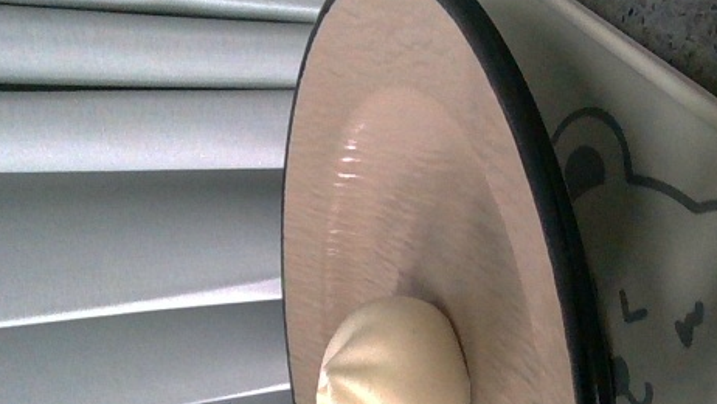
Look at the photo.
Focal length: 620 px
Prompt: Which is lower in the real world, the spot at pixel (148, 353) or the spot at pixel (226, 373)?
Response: the spot at pixel (226, 373)

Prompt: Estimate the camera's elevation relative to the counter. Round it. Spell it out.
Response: four inches

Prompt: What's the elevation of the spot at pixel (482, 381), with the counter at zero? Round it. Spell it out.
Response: one inch

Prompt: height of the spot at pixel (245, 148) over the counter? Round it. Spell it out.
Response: two inches

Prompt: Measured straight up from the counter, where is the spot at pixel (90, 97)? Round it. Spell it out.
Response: five inches

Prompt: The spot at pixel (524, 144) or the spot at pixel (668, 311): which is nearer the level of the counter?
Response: the spot at pixel (668, 311)

